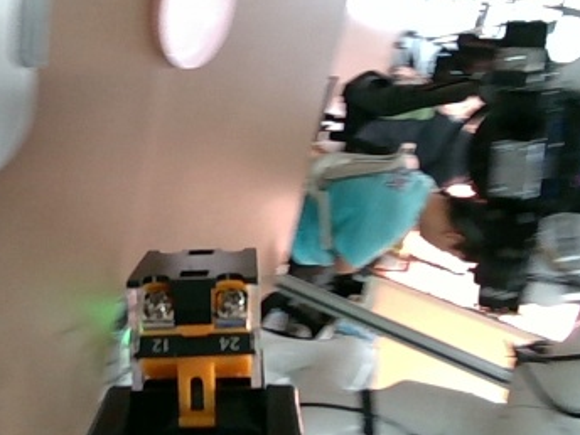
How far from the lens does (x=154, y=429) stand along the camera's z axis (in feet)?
0.454

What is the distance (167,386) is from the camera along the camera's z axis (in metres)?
0.142

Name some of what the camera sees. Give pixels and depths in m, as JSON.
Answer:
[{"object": "switch", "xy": [193, 331], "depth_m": 0.141}]

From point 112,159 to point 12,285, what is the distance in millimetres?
217

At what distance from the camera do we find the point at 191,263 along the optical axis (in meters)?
0.155

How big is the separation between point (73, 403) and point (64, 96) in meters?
0.521

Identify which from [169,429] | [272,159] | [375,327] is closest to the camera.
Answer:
[169,429]

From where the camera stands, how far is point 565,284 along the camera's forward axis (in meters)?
0.377

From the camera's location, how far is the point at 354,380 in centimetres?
96.1

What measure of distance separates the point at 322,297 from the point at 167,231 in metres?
0.708

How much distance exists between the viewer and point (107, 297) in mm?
1012

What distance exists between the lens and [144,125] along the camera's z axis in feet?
3.083

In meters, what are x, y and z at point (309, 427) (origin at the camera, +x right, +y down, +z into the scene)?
(0.024, 0.276, 0.884)

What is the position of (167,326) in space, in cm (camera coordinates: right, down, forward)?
(-2.7, 2.3, 14.1)

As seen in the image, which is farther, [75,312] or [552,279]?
[75,312]

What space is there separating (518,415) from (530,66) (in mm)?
469

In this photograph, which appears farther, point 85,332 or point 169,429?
point 85,332

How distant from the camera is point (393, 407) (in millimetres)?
858
